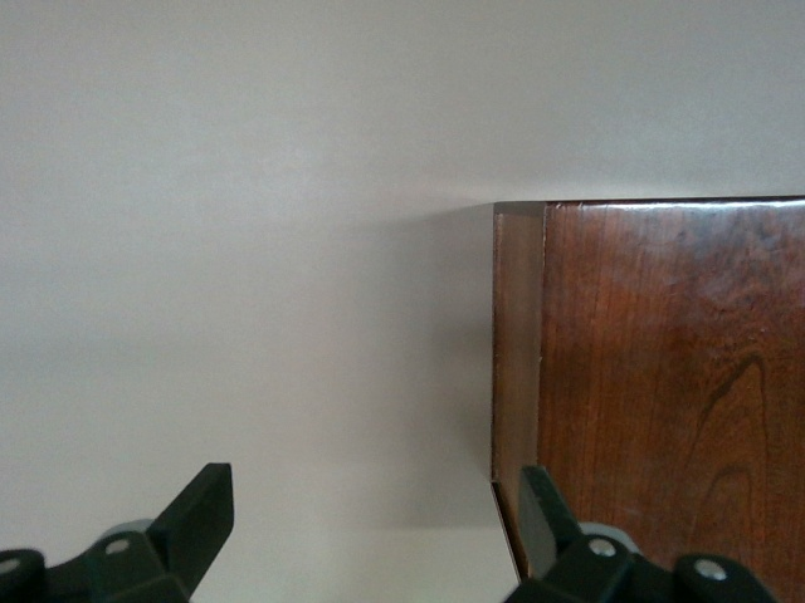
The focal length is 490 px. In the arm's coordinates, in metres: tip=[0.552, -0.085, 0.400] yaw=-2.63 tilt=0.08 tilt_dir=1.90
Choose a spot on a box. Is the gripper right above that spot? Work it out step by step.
Box: pixel (666, 377)
Where the gripper would land: (402, 301)
Error right in the image ≈ 0.199 m
Error up in the image ≈ -0.026 m
Image right, in the arm's axes = (cos(yaw), sin(yaw)) = (cos(-2.63), sin(-2.63)) = (-0.872, -0.490)
Image up, in the arm's axes = (-sin(yaw), cos(yaw)) = (0.490, -0.872)
Move = error right · image right + error up · image up = 0.199 · (-0.872, -0.490) + (-0.026) · (0.490, -0.872) = (-0.186, -0.075) m
New position = tip + move = (0.552, -0.085) + (-0.186, -0.075) = (0.366, -0.160) m
Distance to move = √((-0.186)² + (-0.075)²) = 0.201 m
Lined up (within 0.02 m)? 0.201 ≥ 0.02, so no
